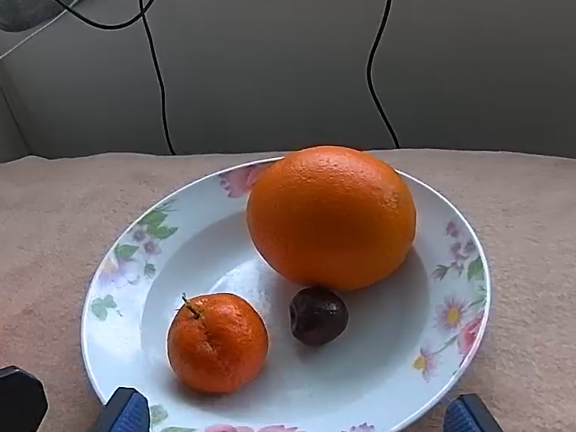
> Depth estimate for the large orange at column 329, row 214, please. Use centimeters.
18.2 centimeters
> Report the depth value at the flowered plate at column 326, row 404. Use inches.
6.7 inches
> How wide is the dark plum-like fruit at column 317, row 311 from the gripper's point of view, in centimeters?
2.4 centimeters
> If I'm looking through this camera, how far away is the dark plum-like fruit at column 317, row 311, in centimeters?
19.2 centimeters
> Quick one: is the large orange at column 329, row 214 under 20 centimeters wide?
Yep
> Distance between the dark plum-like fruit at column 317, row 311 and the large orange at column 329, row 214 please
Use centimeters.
4.0 centimeters
